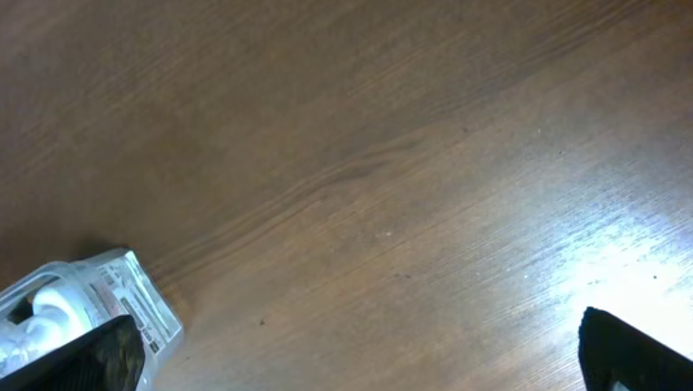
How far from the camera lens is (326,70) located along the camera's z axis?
379 millimetres

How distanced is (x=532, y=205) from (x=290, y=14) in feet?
0.92

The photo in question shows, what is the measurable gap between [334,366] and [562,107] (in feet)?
1.07

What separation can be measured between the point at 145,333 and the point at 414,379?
1.243 ft

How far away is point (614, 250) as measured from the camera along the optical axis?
38.6cm

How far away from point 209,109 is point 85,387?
351mm

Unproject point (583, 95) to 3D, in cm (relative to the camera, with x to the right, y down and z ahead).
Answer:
(20.9, -8.8, 36.8)

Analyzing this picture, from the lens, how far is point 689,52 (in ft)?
1.17

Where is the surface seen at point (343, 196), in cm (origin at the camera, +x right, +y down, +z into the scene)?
(-0.3, 0.1, 39.5)

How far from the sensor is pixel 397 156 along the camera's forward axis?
0.39 metres

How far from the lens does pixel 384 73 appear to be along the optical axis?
14.80 inches

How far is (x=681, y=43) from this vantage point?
0.36 meters

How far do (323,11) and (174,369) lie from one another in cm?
38.3

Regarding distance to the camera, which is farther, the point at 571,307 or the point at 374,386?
the point at 374,386

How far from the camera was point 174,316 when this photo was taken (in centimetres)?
41.9

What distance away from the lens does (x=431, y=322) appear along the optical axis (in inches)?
16.08

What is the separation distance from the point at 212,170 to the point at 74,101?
0.15 metres

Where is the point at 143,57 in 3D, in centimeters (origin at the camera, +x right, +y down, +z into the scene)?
(-19.0, -12.9, 38.8)

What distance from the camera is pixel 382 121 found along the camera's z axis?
1.255 ft

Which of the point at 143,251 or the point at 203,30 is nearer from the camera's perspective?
the point at 203,30
